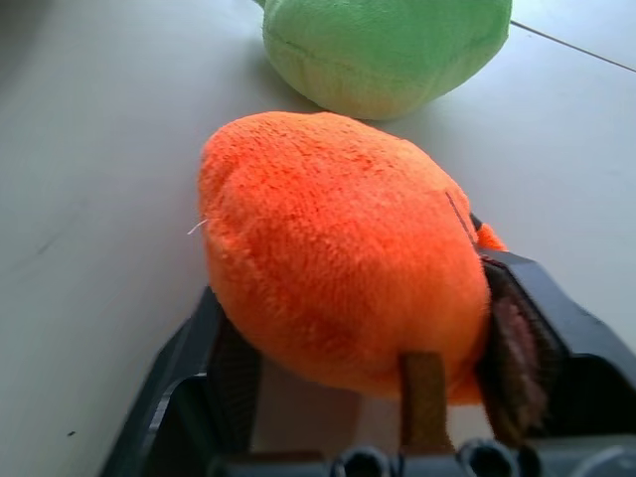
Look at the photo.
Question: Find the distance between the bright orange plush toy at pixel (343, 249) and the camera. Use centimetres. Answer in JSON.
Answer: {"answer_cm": 6.4}

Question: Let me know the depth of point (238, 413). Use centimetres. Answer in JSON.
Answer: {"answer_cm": 7.0}

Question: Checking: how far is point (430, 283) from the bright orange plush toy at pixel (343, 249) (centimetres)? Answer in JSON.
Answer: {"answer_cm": 1.6}

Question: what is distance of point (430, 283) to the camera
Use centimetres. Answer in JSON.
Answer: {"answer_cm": 6.6}

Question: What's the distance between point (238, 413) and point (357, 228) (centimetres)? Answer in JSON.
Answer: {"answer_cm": 3.9}

